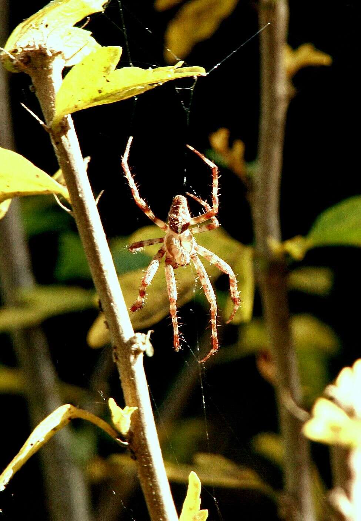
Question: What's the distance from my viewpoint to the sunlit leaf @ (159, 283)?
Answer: 129 mm.

